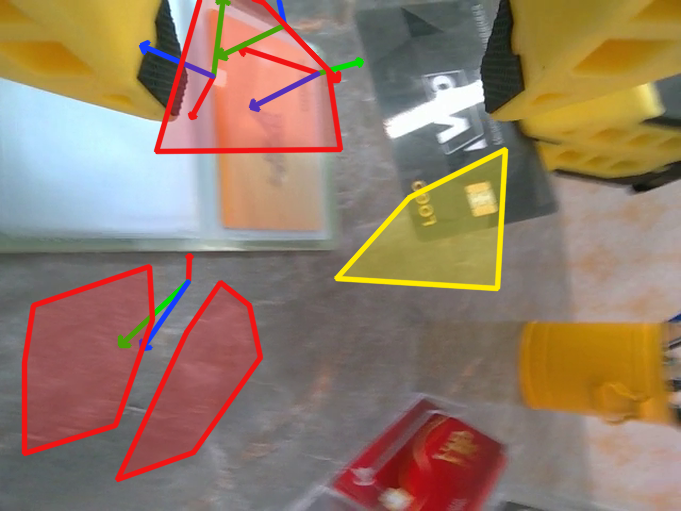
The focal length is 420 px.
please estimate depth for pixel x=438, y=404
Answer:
About 279 mm from the camera.
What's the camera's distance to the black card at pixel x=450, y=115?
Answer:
Depth: 143 mm.
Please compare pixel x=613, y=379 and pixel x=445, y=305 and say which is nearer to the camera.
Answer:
The closer one is pixel x=445, y=305.
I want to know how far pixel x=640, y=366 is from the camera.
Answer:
Maybe 347 mm.
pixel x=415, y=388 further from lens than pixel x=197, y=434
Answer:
yes
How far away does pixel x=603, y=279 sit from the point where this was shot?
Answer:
Looks like 636 mm.
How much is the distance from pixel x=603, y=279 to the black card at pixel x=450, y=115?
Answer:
The distance is about 624 mm.
